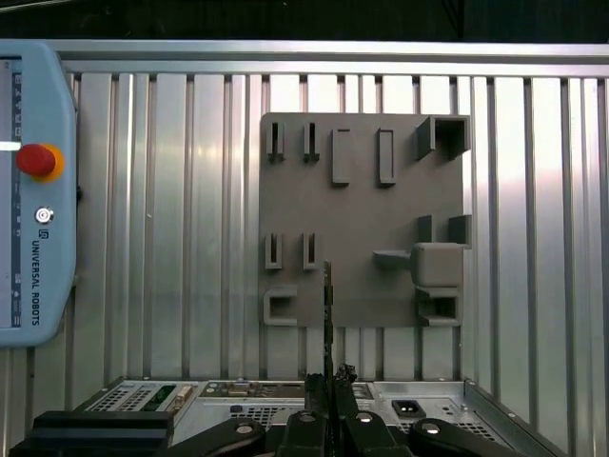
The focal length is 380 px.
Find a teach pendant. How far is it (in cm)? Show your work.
Location: (34, 189)
Opposite edges: (38, 42), (38, 344)
Apparent size = 344 - 42 = 302 px
Real size ≈ 28.7 cm
Distance from the camera = focal length × real size / apparent size = 380 × 28.7 / 302 = 36.1 cm
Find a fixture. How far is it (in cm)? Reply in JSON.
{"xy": [361, 220], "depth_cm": 38.0}
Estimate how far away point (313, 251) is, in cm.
36.9
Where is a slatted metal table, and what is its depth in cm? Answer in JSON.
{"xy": [172, 238], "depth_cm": 38.5}
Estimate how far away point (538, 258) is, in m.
0.39
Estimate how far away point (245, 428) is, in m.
0.11
